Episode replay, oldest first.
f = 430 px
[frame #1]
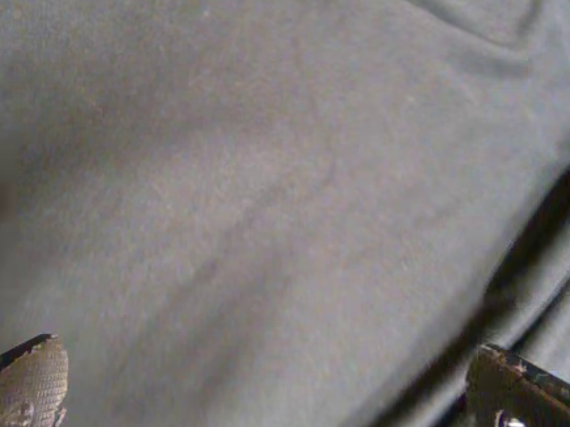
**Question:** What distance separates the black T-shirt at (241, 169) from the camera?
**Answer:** 17.0 cm

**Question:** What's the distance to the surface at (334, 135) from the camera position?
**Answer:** 18.7 cm

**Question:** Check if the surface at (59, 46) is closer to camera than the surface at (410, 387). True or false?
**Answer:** true

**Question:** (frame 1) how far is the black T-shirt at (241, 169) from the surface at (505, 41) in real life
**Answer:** 16.6 cm

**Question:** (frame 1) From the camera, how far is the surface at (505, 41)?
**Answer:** 22.9 cm

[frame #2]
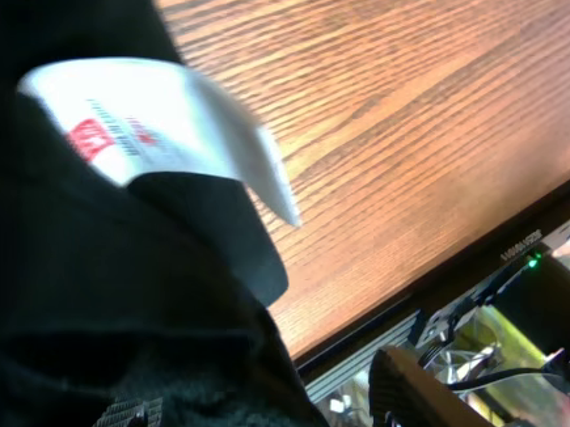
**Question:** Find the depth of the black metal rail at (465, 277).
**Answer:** 32.8 cm

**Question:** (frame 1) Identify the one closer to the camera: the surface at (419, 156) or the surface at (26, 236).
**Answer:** the surface at (26, 236)

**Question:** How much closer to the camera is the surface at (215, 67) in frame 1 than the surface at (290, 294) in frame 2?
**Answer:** 6.0 cm

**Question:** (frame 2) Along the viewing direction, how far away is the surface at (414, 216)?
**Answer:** 24.4 cm

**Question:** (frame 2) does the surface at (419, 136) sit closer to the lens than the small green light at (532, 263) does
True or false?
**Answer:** true

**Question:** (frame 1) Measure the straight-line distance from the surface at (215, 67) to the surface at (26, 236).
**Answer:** 9.0 cm

